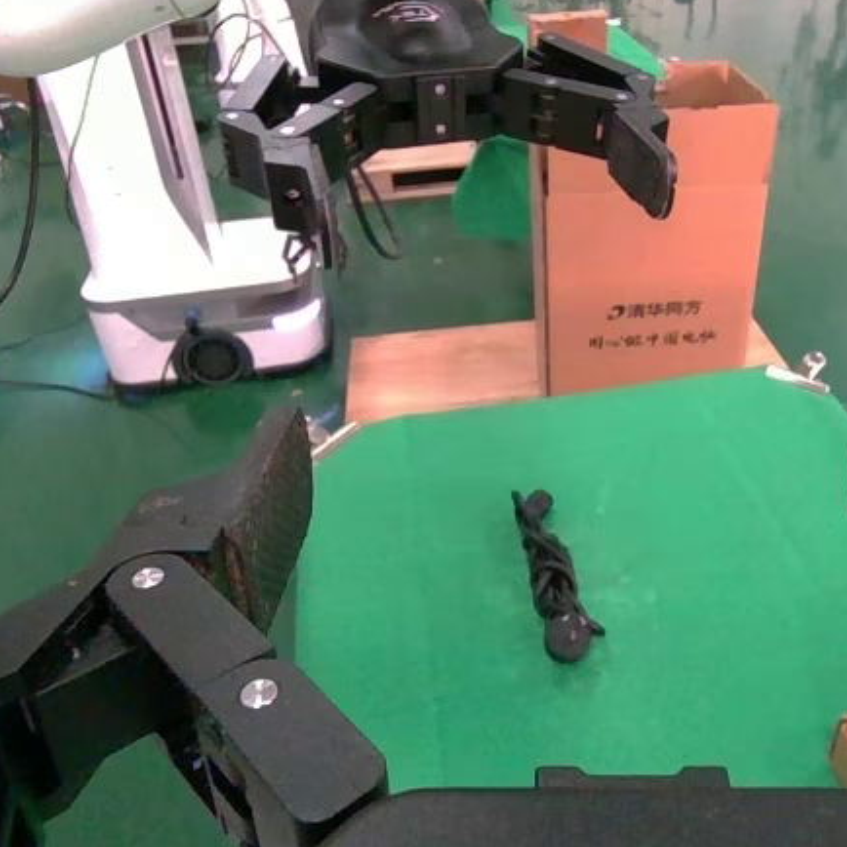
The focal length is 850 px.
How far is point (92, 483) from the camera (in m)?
2.133
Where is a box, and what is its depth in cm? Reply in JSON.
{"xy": [650, 282], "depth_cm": 162.7}
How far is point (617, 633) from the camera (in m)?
0.701
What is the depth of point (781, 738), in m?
0.616
